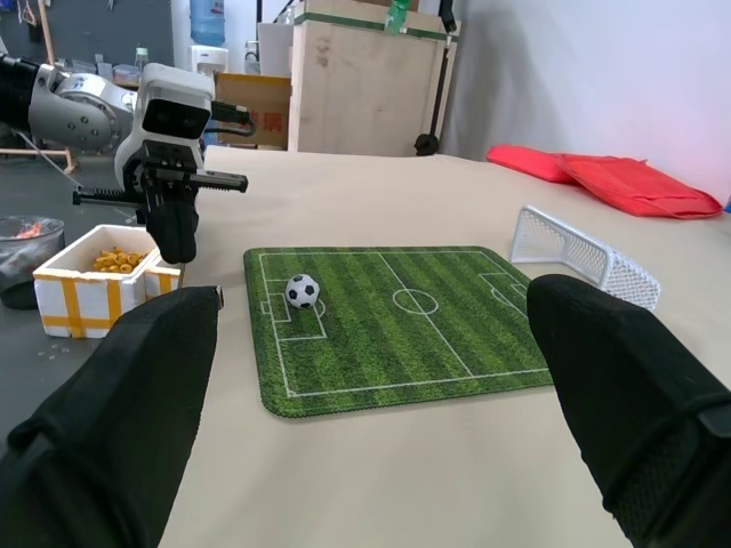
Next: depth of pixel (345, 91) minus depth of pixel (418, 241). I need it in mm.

743

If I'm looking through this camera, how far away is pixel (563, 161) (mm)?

754

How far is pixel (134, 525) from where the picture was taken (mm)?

63

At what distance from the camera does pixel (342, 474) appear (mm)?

183

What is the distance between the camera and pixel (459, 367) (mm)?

257

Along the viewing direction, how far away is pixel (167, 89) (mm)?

318

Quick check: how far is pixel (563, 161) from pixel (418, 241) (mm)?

455

